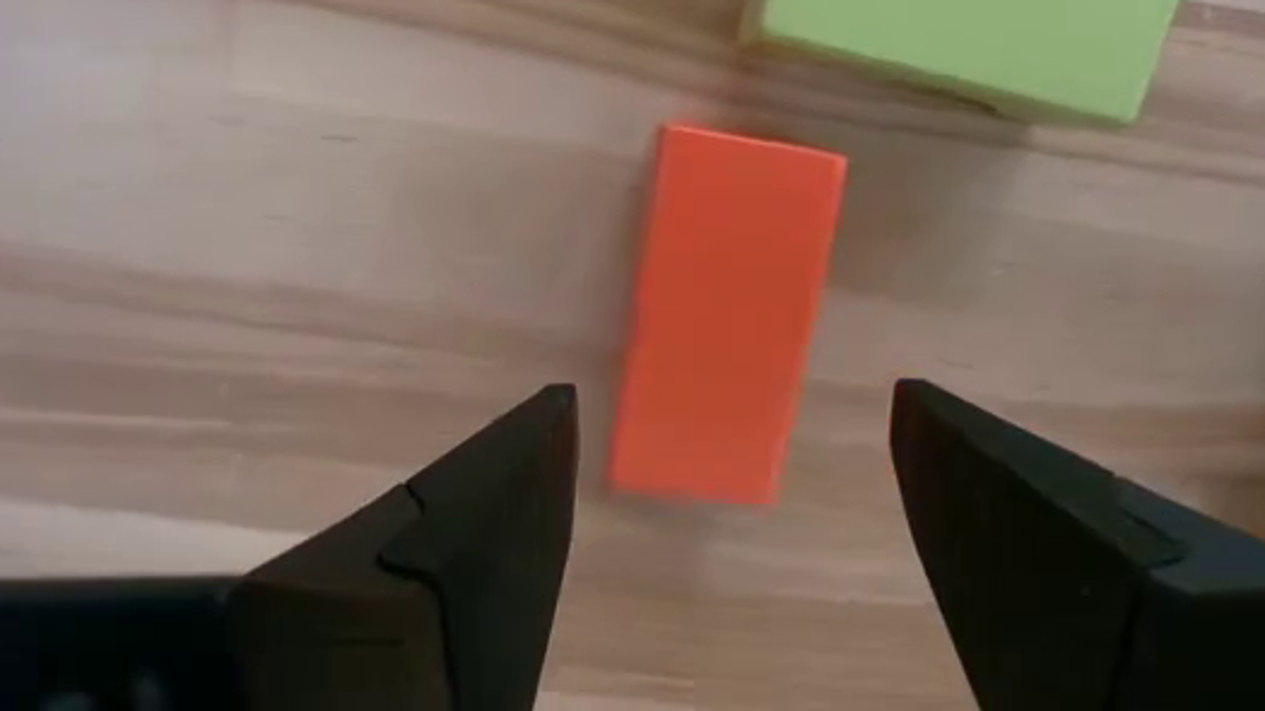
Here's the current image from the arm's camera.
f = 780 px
Prompt: Does the red-orange block at (748, 194) stretch wider than 10 mm?
(A) Yes (B) No
Response: (A)

Prompt: How far does the red-orange block at (748, 194) extend at its longest?
(A) 114 mm (B) 60 mm
Response: (B)

Prompt: So how far away from us is the red-orange block at (748, 194) in this picture?
(A) 123 mm (B) 77 mm (C) 48 mm
Response: (A)

